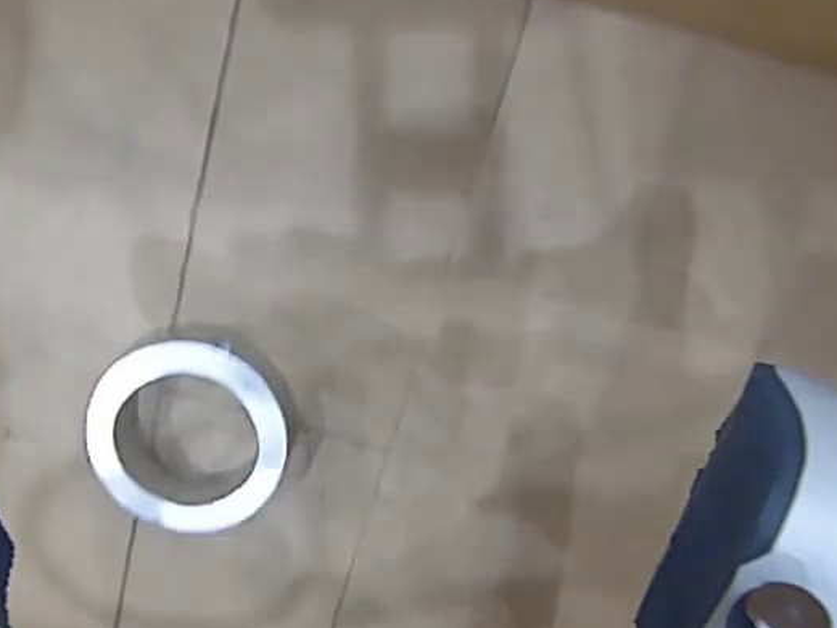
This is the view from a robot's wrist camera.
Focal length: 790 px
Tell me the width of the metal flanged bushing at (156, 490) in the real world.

Probably around 5.0 centimeters.

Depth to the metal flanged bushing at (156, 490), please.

Roughly 19.7 centimeters from the viewpoint.

